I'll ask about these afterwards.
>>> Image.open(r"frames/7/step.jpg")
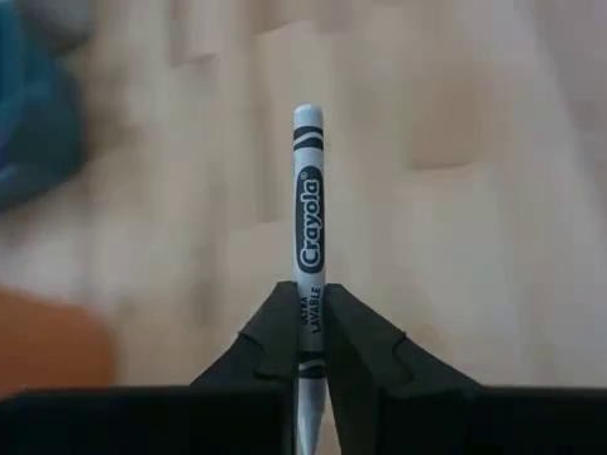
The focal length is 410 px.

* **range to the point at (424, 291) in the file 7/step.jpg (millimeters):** 241
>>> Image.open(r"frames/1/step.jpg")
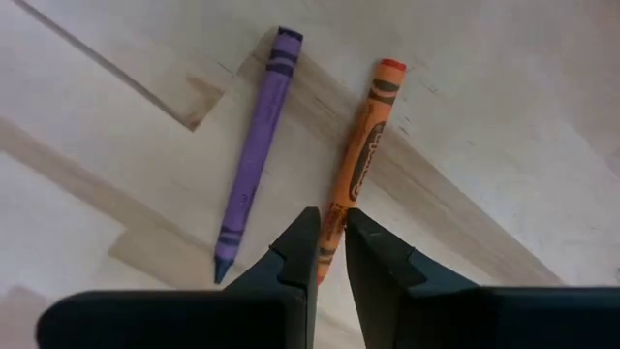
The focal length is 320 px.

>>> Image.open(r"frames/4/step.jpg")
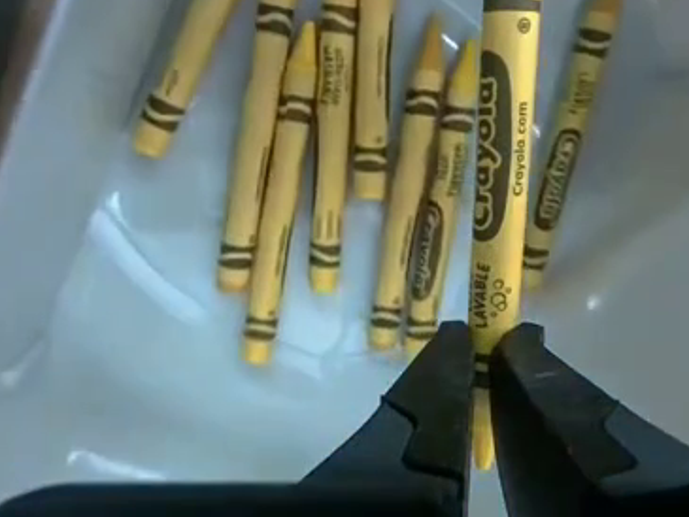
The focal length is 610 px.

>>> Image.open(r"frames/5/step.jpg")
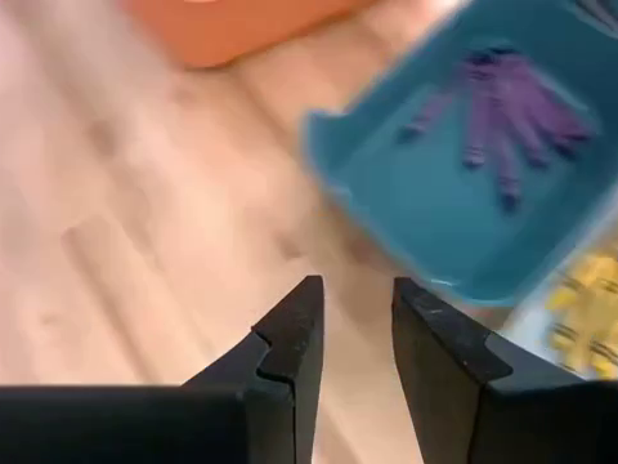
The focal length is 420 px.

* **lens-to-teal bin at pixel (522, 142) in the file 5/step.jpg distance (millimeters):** 283
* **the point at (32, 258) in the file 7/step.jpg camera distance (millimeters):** 335
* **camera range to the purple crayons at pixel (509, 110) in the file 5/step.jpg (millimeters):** 289
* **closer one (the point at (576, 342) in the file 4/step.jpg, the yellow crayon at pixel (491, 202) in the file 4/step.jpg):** yellow crayon at pixel (491, 202) in the file 4/step.jpg
